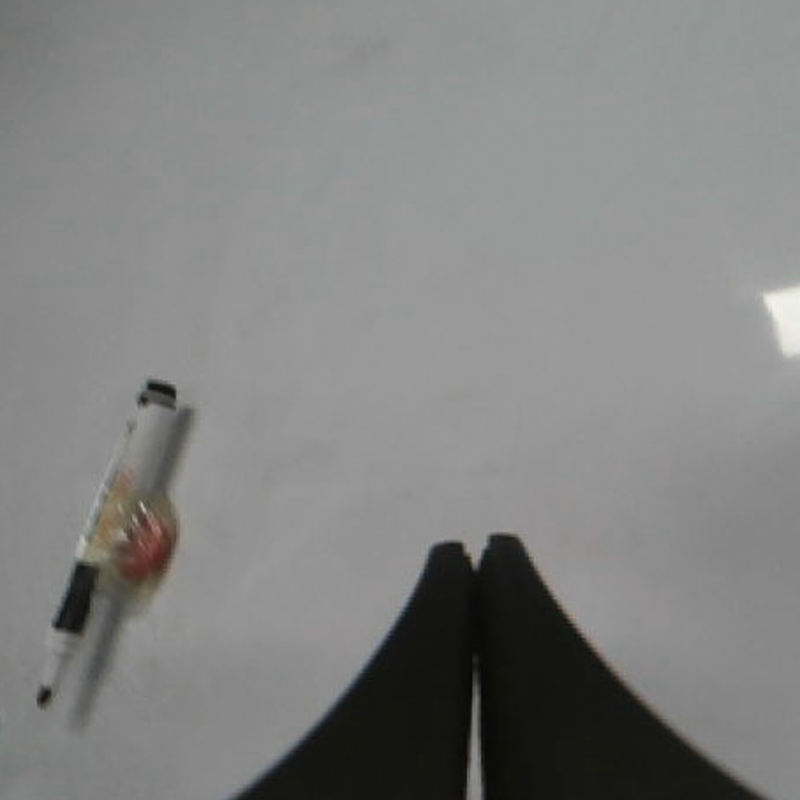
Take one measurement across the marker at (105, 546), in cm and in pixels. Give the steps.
Physical size ≈ 14.5 cm
Edges: (37, 703), (174, 390)
Apparent size = √((174 - 37)² + (703 - 390)²) = 342 px
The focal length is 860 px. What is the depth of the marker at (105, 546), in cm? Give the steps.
Distance from the camera = focal length × physical size / apparent size = 860 × 14.5 / 342 = 36.5 cm
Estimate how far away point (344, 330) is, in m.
0.351
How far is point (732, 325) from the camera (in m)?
0.269
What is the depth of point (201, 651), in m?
0.339
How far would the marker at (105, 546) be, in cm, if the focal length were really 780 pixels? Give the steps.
Distance from the camera = focal length × physical size / apparent size = 780 × 14.5 / 342 = 33.1 cm
